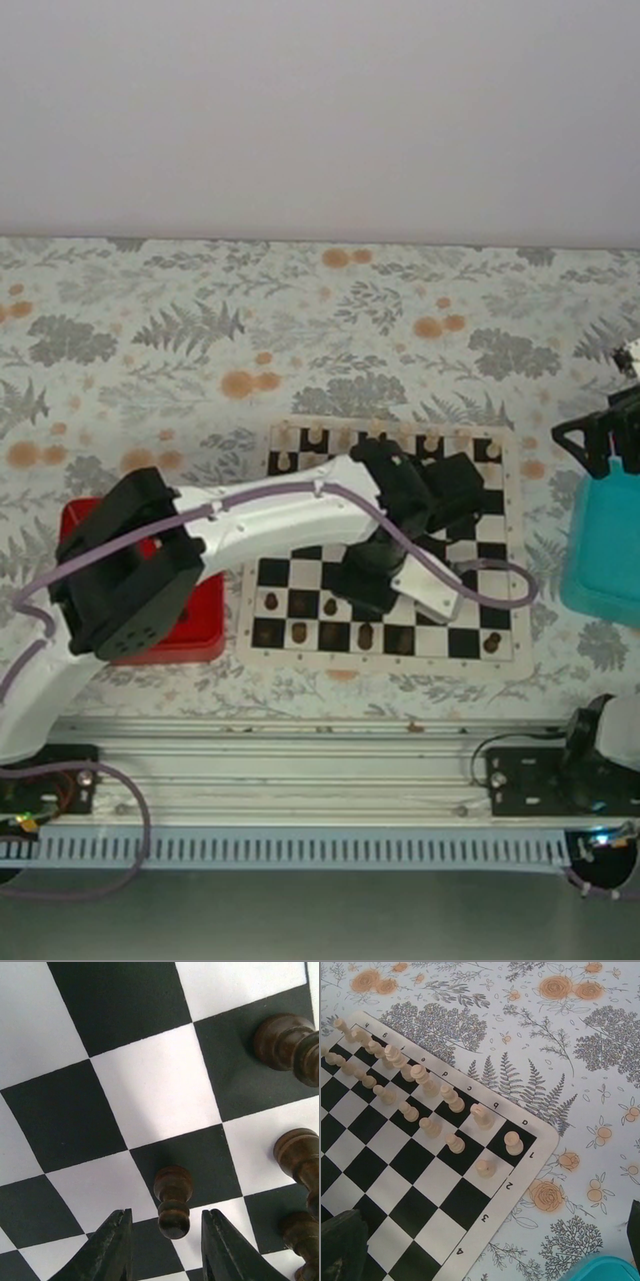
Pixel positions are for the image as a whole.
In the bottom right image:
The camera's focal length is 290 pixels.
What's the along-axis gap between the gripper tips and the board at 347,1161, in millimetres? Approximately 187 millimetres.
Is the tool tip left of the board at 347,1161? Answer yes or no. No.
